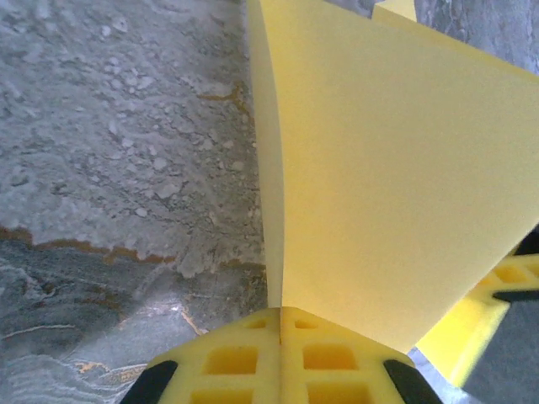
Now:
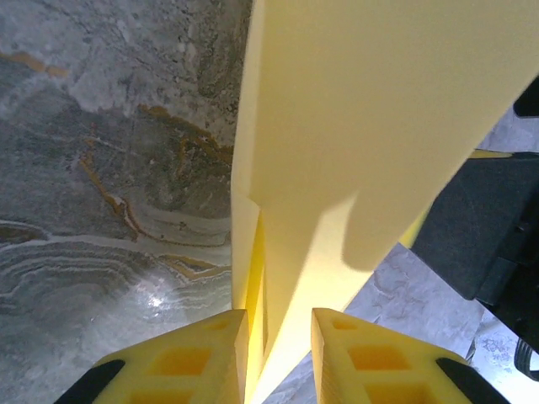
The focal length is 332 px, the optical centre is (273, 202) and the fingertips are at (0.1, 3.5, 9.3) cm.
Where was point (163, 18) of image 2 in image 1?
[238, 199]
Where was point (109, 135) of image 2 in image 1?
[200, 289]
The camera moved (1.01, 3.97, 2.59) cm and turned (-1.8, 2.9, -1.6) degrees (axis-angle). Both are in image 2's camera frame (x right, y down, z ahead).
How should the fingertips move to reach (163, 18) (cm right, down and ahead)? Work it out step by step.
Same point in image 1: (238, 199)
Lens distortion: small
Without the rotation = (238, 199) rotated by (1.8, -2.9, 1.6) degrees = (221, 187)
Shift in y = 187 - 18 = 169 px
Pixels from centre = 187 - 202 = -15 px
Depth = (focal length * move down - pixels from centre * move ahead) / shift = (332 * 3.97 - (-15) * 2.59) / 169 = (1318.04 - (-38.85)) / 169 = 1356.89 / 169 = 8.0 cm
Right of the camera = (x - centre x) * depth / focal length = (163 - 273) * 8.0 / 332 = -2.7 cm
Down from the camera = (y - centre y) * depth / focal length = (18 - 202) * 8.0 / 332 = -4.4 cm
Offset = (right, down, depth) - fingertips = (-2.7, -4.4, 8.0) - (0.1, 3.5, 9.3) = (-2.8, -7.9, -1.3) cm
Is that point where the fingertips would close? no
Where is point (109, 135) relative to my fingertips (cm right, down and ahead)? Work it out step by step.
Same point in image 1: (200, 289)
Lens distortion: small
Without the rotation = (200, 289) rotated by (1.8, -2.9, 1.6) degrees = (181, 277)
Shift in y = 277 - 135 = 142 px
Pixels from centre = 277 - 202 = 75 px
Depth = (focal length * move down - pixels from centre * move ahead) / shift = (332 * 3.97 - 75 * 2.59) / 142 = (1318.04 - 194.25) / 142 = 1123.79 / 142 = 7.9 cm
Right of the camera = (x - centre x) * depth / focal length = (109 - 273) * 7.9 / 332 = -3.9 cm
Down from the camera = (y - centre y) * depth / focal length = (135 - 202) * 7.9 / 332 = -1.6 cm
Offset = (right, down, depth) - fingertips = (-3.9, -1.6, 7.9) - (0.1, 3.5, 9.3) = (-4.0, -5.1, -1.4) cm
Is that point where the fingertips would close? no
